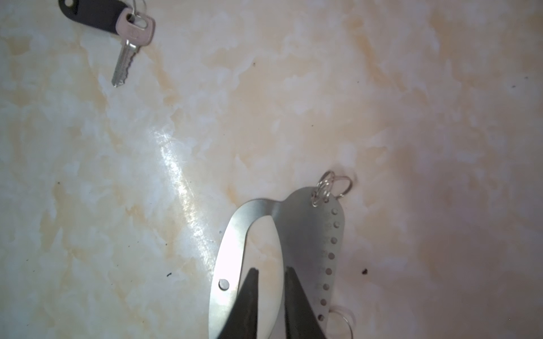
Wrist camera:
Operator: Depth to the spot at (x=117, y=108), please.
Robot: roughly 5.6 inches
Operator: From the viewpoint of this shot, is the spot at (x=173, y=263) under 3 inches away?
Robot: no
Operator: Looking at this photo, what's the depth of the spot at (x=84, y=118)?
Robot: roughly 5.6 inches
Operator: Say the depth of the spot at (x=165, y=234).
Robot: roughly 5.5 inches
